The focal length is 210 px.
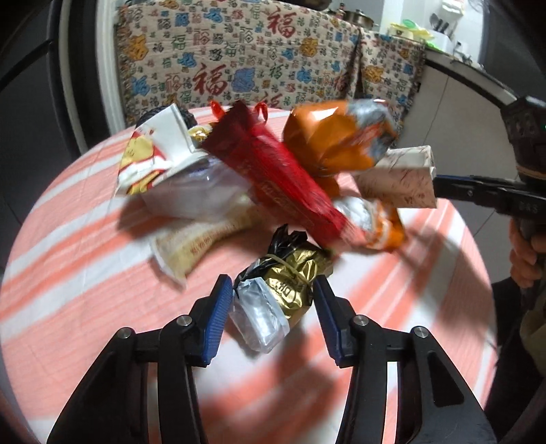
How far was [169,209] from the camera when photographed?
0.165m

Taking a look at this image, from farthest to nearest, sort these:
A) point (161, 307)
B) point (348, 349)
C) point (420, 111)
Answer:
point (420, 111)
point (161, 307)
point (348, 349)

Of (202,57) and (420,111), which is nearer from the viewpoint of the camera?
(202,57)

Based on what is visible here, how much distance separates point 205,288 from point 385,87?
104.2cm

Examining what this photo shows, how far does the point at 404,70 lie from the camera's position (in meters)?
0.587

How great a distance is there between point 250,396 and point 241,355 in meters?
0.028

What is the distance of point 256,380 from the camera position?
10.5cm

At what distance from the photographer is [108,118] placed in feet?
1.276

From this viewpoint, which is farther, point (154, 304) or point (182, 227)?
point (182, 227)

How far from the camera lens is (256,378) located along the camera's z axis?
10.6 cm

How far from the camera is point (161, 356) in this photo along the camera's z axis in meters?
0.054

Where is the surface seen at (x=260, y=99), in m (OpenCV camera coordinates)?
(-0.043, -0.461, 0.669)

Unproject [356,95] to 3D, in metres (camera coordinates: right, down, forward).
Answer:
(0.399, -0.617, 0.804)

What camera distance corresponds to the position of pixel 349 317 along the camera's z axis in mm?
79

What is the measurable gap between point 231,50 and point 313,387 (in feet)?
2.578

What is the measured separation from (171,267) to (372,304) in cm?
16.0

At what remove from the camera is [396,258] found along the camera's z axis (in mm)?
188

